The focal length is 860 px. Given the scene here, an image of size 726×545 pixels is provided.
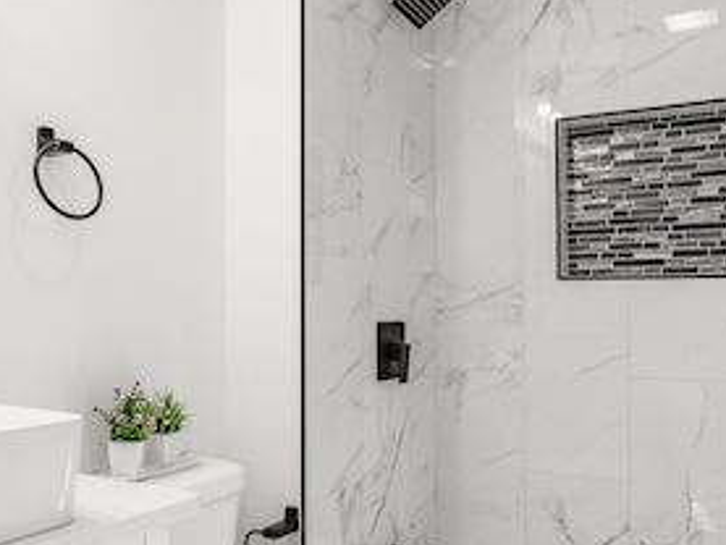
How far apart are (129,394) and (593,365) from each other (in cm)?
136

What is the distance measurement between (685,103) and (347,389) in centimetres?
121

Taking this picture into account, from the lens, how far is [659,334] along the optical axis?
2.45 m

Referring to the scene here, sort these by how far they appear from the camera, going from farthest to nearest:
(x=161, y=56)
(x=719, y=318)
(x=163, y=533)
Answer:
(x=719, y=318), (x=161, y=56), (x=163, y=533)

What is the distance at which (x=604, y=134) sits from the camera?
2526mm

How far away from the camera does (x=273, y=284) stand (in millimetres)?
2119

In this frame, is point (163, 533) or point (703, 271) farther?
point (703, 271)

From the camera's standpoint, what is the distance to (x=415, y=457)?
2.62 meters

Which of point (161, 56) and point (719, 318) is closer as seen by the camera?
point (161, 56)

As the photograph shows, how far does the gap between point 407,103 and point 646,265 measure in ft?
2.76

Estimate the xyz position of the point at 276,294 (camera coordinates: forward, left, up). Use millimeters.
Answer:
(2114, 216, -56)

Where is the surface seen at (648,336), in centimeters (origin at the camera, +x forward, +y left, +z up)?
(246, -80, -18)

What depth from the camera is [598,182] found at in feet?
8.30

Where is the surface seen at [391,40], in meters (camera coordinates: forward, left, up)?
(2.55, -0.08, 0.68)

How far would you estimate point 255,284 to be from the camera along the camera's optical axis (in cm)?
214

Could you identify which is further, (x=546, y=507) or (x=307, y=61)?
(x=546, y=507)

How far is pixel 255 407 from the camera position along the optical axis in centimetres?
212

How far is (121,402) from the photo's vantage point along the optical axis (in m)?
1.78

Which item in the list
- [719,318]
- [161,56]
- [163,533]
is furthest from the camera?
[719,318]

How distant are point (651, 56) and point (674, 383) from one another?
92cm

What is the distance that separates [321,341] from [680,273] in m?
1.02

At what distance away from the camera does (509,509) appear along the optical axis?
103 inches

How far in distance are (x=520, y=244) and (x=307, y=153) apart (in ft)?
2.73
